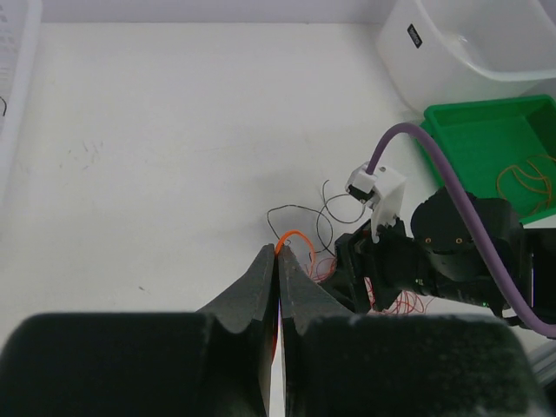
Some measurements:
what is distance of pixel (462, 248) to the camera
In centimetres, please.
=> 23.7 centimetres
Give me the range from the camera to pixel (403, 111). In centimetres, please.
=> 66.0 centimetres
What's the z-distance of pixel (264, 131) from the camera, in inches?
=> 21.7 inches
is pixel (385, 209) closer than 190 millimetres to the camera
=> No
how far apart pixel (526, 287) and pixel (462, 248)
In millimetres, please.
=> 56 millimetres
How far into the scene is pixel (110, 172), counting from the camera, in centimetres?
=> 46.0 centimetres
